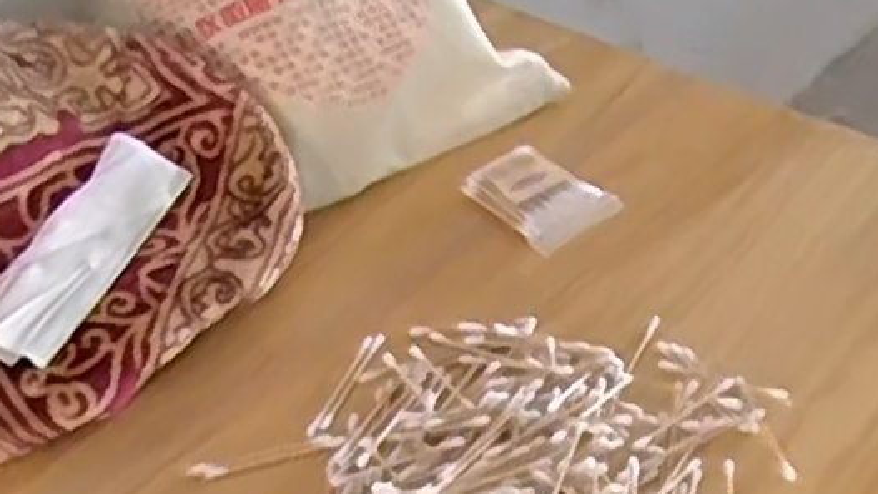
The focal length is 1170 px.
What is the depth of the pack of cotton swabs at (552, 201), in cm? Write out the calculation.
Edge pixels: (462, 184), (622, 207)
Real size ≈ 10.4 cm
Size in the image = √((622 - 462)² + (207 - 184)²) = 162 px
Distance from the camera = focal length · real size / size in the image = 1170 · 10.4 / 162 = 75.1 cm
